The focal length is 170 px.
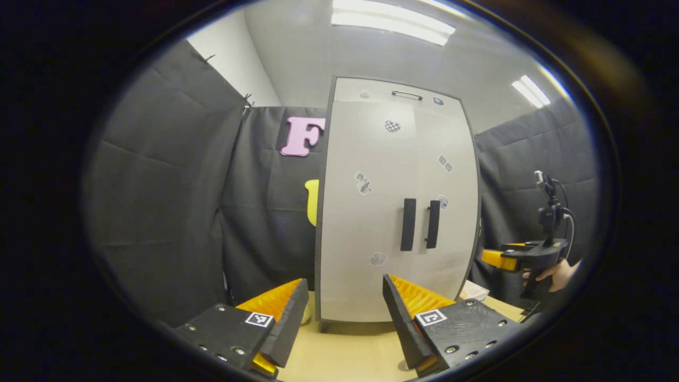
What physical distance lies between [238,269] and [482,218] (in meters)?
1.564

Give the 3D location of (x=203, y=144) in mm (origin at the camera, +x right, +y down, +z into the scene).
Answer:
(-778, -321, 699)

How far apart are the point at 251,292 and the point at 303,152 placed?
1134 mm

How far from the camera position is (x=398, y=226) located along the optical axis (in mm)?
393

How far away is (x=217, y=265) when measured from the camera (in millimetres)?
719

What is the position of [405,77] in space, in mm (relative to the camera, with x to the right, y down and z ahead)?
(842, -1691, 1560)

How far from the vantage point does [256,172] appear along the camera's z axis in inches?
38.10

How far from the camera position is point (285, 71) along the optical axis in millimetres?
1671

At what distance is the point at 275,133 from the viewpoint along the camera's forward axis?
1047 millimetres

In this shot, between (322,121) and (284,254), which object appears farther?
(322,121)

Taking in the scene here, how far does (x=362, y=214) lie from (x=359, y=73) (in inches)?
87.66

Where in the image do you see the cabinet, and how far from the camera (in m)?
(395, 158), 0.417 m

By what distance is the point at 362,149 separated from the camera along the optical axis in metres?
0.427

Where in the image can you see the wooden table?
(345, 355)

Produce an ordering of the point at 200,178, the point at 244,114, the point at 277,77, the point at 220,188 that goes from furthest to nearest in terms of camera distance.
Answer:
the point at 277,77, the point at 244,114, the point at 220,188, the point at 200,178

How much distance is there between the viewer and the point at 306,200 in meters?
1.009

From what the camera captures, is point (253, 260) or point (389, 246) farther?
point (253, 260)

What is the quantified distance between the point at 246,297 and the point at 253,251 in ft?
1.418

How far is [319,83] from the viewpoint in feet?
6.415
